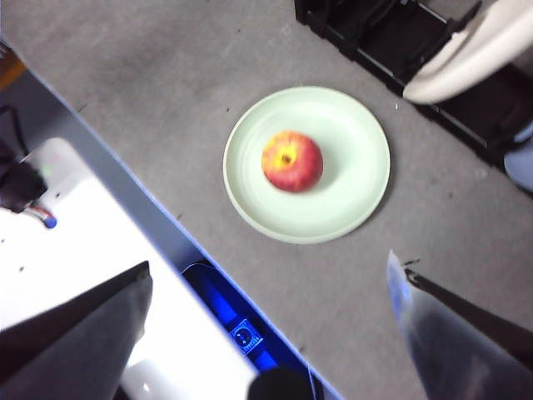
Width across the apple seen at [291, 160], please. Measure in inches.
The apple seen at [291, 160]: about 2.7 in.
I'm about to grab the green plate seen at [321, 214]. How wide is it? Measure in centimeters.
19.8 cm wide.
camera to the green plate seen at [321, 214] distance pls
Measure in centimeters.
The green plate seen at [321, 214] sits about 45.0 cm away.
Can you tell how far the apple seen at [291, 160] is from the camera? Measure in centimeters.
Depth: 40.5 cm.
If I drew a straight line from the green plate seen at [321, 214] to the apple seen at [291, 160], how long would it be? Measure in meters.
Just about 0.084 m.
